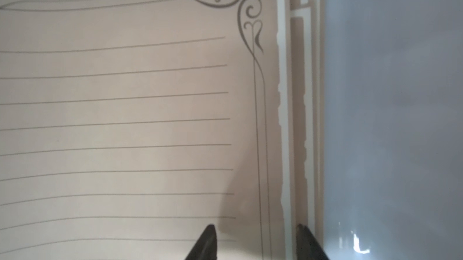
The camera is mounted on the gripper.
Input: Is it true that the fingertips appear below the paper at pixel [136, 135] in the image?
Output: Yes.
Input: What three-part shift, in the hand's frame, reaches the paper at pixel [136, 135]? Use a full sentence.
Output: In the end effector's own frame, reaching the paper at pixel [136, 135] takes a move of 6.1 centimeters left, 3.7 centimeters up and 2.3 centimeters forward.
